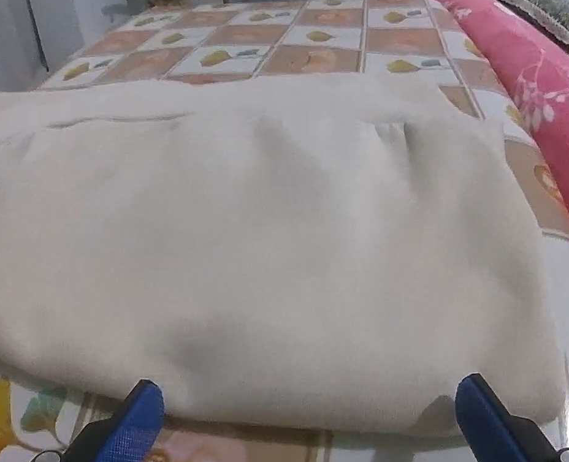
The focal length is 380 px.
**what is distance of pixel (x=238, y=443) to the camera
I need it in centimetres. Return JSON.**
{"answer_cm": 12.4}

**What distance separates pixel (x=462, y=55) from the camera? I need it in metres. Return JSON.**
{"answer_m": 0.384}

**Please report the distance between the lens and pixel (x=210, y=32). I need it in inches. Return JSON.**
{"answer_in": 18.6}

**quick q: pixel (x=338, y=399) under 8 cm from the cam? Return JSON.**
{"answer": false}

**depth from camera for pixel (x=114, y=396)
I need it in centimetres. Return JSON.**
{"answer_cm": 12.7}

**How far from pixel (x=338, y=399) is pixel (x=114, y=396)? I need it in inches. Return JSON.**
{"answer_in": 3.4}

